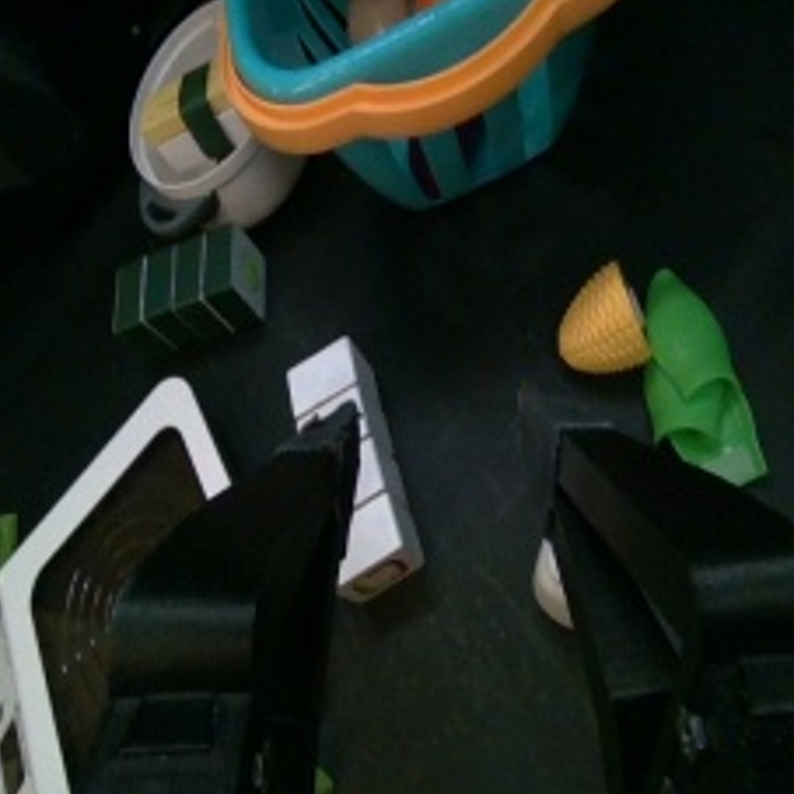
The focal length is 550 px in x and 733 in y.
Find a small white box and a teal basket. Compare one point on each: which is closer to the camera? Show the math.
Small white box: pixel (383, 547), depth ~ 24.7 cm
Teal basket: pixel (473, 134), depth ~ 27.7 cm
Compare the depths: 24.7 < 27.7
Answer: small white box
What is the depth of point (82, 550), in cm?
30.7
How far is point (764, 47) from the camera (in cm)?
29.9
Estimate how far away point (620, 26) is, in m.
0.333
